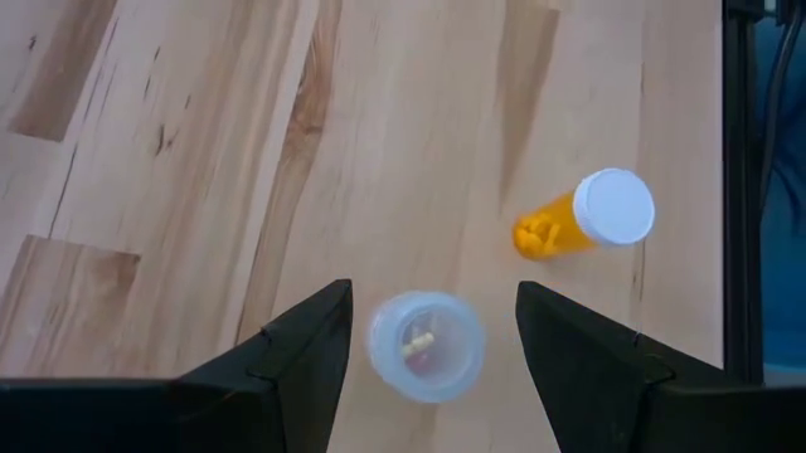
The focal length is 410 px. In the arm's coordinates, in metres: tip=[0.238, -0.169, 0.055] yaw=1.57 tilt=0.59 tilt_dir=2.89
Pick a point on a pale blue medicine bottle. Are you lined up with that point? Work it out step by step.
Pale blue medicine bottle: at (426, 346)
Spot straight below the gripper: (403, 309)
Error right in the image ≈ 0.011 m
Error up in the image ≈ -0.016 m
Image right, in the arm's axes = (cos(yaw), sin(yaw)) = (cos(1.57), sin(1.57)) = (0.001, 1.000)
Image up, in the arm's axes = (-sin(yaw), cos(yaw)) = (-1.000, 0.001)
Move = error right × image right + error up × image up = 0.011 × (0.001, 1.000) + (-0.016) × (-1.000, 0.001) = (0.016, 0.011) m
Target = tip + move = (0.238, -0.169) + (0.016, 0.011) = (0.254, -0.158) m
Length of the move = √(0.016² + 0.011²) = 0.019 m
Lined up (within 0.02 m)? 0.019 < 0.02, so yes
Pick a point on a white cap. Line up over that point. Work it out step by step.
White cap: at (586, 220)
Spot straight below the gripper: (403, 309)
Error right in the image ≈ 0.053 m
Error up in the image ≈ 0.028 m
Image right, in the arm's axes = (cos(yaw), sin(yaw)) = (cos(1.57), sin(1.57)) = (0.001, 1.000)
Image up, in the arm's axes = (-sin(yaw), cos(yaw)) = (-1.000, 0.001)
Move = error right × image right + error up × image up = 0.053 × (0.001, 1.000) + 0.028 × (-1.000, 0.001) = (-0.028, 0.053) m
Target = tip + move = (0.238, -0.169) + (-0.028, 0.053) = (0.210, -0.116) m
Length of the move = √((-0.028)² + 0.053²) = 0.060 m
Lined up before moving (within 0.02 m)? 0.060 ≥ 0.02, so no
